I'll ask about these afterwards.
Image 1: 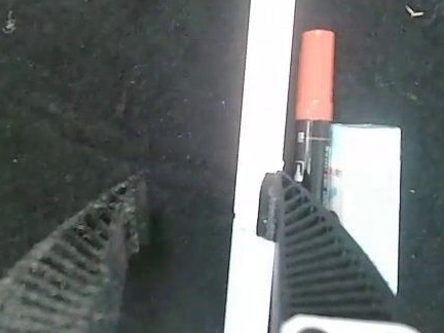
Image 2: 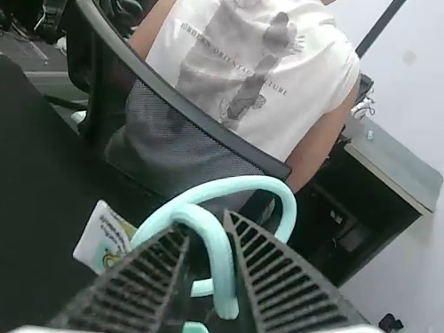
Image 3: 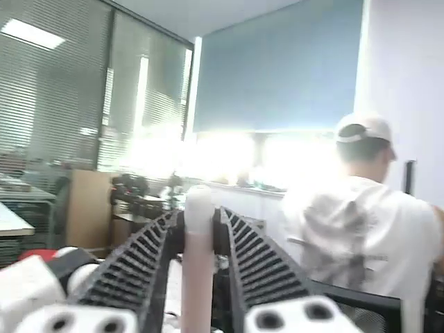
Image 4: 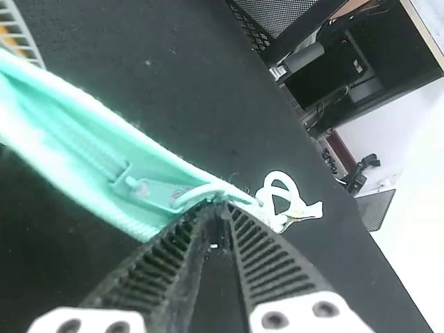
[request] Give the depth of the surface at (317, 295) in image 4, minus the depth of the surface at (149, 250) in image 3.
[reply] -2.4 centimeters
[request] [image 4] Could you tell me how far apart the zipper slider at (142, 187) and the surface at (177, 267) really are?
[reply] 4.3 centimeters
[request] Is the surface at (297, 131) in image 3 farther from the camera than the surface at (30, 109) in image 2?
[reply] Yes
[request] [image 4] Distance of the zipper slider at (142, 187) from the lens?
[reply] 13.1 centimeters
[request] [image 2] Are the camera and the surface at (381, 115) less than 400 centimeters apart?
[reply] Yes
